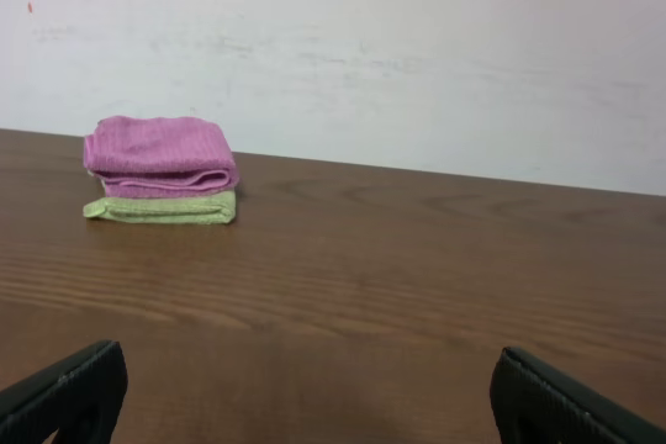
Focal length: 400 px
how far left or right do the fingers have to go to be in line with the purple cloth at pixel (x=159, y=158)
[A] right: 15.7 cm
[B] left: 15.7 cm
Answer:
B
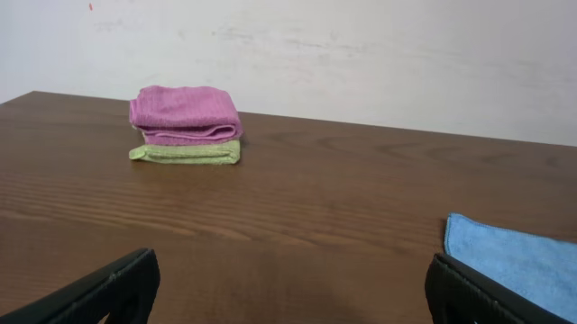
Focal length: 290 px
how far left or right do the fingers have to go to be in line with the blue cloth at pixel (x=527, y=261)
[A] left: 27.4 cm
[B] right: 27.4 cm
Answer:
B
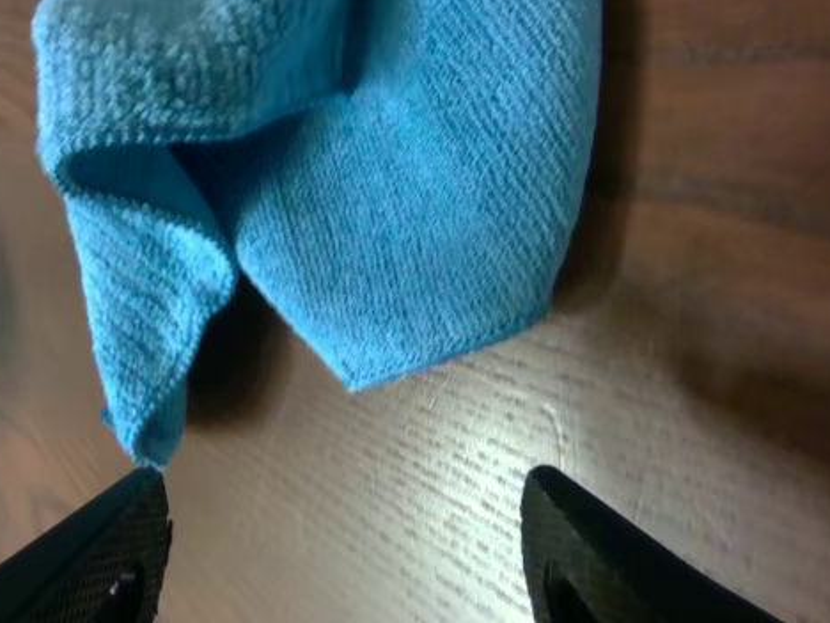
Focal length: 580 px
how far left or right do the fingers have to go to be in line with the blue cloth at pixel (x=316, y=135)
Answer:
left: 0.6 cm
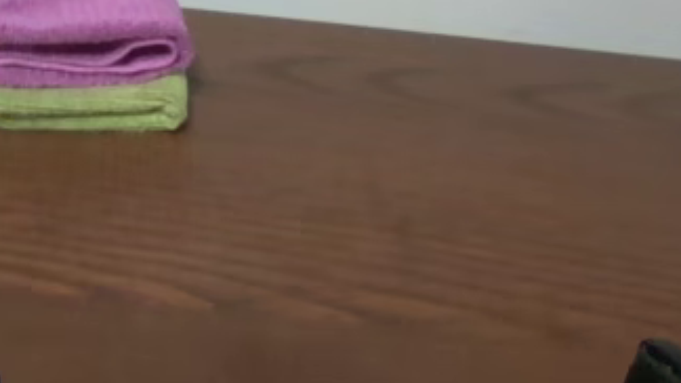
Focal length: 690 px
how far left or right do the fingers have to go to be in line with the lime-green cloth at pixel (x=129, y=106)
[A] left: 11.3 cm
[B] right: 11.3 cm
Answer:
A
